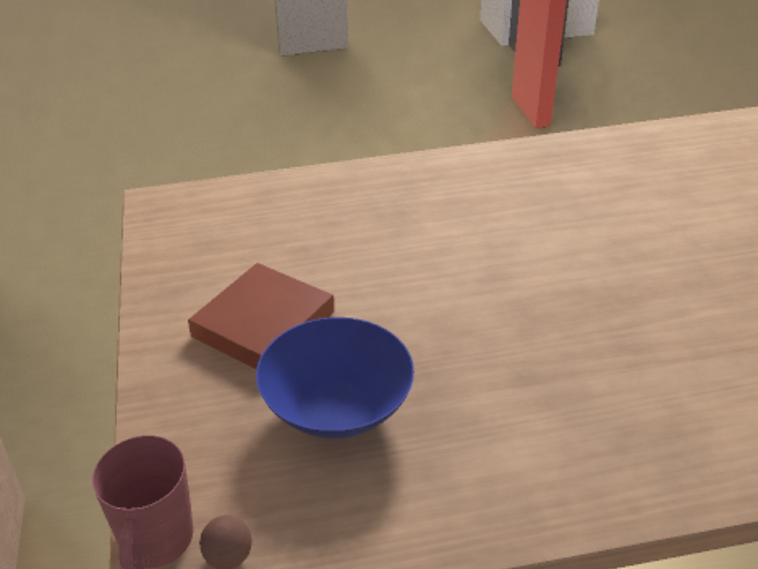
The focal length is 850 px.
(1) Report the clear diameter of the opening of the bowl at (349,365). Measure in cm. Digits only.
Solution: 14.5
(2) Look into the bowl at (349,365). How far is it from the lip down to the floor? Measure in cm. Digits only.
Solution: 5.3
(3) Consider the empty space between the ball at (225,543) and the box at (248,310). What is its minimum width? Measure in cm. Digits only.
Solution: 18.9
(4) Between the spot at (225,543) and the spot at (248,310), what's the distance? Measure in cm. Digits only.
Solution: 29.8
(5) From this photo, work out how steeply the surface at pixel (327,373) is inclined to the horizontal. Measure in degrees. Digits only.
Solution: 46
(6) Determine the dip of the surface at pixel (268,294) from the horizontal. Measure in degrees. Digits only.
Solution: 0
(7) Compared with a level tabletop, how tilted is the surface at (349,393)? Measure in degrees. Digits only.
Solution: 1
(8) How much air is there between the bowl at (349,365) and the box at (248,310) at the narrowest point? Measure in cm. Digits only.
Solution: 2.7
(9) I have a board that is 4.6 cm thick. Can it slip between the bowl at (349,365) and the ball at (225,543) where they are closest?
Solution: yes
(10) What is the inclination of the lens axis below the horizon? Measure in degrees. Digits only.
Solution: 39
